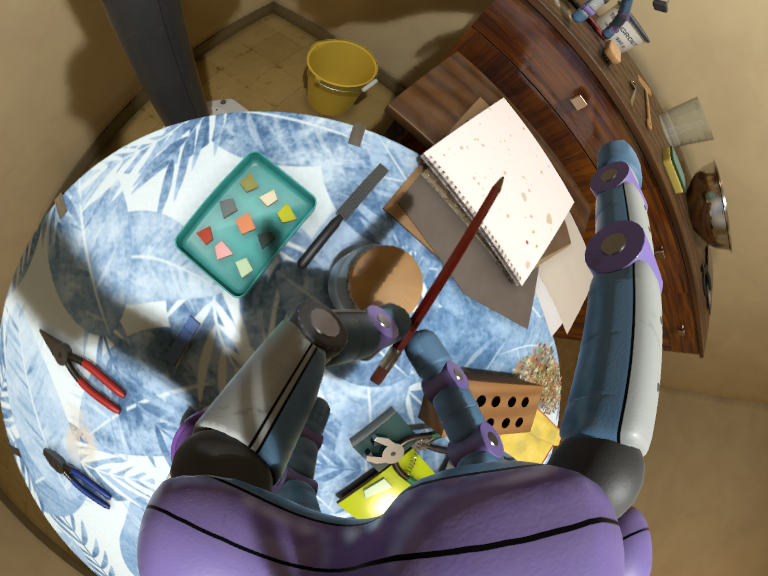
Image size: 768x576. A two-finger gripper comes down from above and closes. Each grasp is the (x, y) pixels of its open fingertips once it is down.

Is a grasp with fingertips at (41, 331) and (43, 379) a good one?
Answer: No

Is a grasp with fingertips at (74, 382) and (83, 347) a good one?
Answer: Yes

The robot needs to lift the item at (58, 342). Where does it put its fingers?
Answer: [[79, 390], [85, 346]]

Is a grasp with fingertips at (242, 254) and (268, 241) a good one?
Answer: No

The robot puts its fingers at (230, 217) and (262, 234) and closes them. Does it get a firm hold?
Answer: No

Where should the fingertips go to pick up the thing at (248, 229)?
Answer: [[229, 232], [261, 216]]

